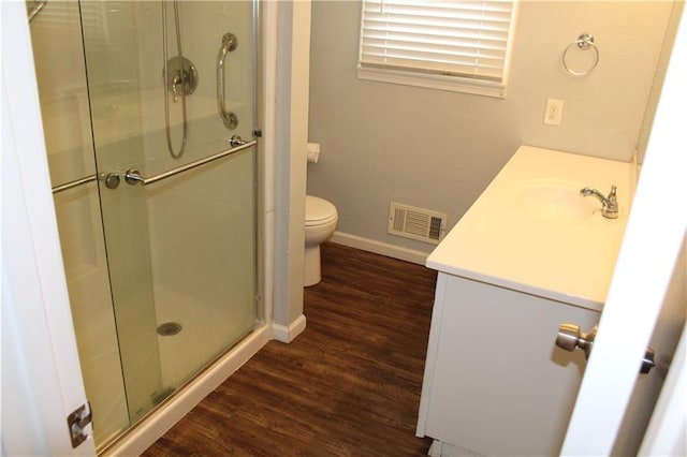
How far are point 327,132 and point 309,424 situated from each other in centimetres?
189

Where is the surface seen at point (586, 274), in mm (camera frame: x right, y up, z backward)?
(730, -137, -1766)

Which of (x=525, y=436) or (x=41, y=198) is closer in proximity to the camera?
(x=41, y=198)

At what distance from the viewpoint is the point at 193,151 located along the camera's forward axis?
7.62ft

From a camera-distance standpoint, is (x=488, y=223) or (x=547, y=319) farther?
(x=488, y=223)

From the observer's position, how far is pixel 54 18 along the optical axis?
1836 mm

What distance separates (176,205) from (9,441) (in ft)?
5.40

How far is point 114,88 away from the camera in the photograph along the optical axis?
193 centimetres

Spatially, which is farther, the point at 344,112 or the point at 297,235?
the point at 344,112

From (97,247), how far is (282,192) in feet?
2.64

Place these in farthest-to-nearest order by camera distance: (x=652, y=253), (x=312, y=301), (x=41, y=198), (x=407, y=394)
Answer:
(x=312, y=301) → (x=407, y=394) → (x=41, y=198) → (x=652, y=253)

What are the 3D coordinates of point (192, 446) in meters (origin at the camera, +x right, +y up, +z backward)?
(-0.55, -0.80, -2.14)

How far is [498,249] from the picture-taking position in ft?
6.21

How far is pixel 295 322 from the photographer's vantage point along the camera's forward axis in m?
2.81

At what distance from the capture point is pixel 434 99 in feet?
10.6

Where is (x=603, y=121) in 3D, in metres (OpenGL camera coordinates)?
(1.28, 0.53, -2.89)

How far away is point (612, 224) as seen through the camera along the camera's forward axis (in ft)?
7.10

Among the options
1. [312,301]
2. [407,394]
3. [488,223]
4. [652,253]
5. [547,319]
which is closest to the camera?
[652,253]

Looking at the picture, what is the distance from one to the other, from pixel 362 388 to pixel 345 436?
11.5 inches

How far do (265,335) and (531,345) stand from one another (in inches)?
53.2

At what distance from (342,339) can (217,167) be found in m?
1.03

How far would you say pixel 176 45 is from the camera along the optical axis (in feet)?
7.56

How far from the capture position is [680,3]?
2.37m
